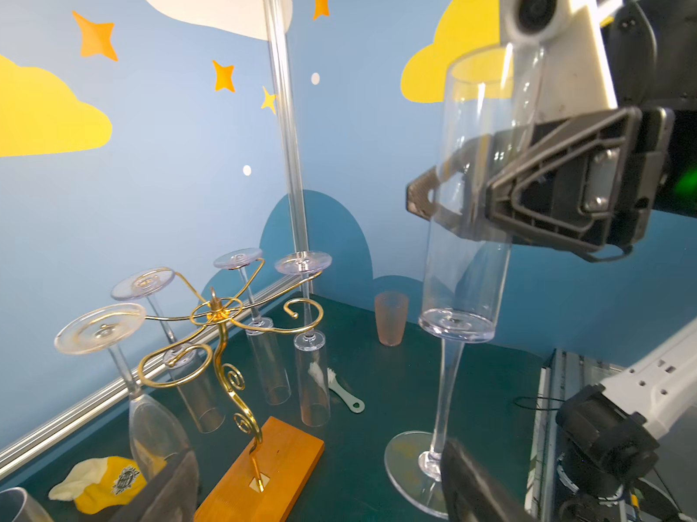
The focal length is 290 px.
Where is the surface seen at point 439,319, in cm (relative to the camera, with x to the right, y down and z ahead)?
(5.1, 3.3, 17.4)

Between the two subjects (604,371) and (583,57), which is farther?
(604,371)

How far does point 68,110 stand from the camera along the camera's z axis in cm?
45.0

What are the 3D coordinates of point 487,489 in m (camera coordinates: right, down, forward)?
(0.033, 0.052, 0.070)

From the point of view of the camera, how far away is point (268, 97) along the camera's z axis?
810 millimetres

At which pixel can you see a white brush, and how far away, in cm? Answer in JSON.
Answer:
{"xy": [347, 397], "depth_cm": 59.2}

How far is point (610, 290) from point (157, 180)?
0.935 metres

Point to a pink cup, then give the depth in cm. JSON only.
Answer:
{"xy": [390, 316], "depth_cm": 72.1}

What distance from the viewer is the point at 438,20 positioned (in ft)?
2.115

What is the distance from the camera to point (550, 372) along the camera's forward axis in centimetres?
67.3

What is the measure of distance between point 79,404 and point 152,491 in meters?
0.667

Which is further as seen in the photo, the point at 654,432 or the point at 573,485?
the point at 573,485

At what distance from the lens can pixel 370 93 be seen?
751mm

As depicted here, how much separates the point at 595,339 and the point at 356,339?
1.688 feet

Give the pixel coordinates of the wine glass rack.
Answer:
(215,311)

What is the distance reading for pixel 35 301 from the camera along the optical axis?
0.428 metres

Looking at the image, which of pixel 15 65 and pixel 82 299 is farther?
pixel 82 299

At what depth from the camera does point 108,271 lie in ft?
1.703

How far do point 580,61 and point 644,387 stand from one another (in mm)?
398

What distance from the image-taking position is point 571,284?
0.673m
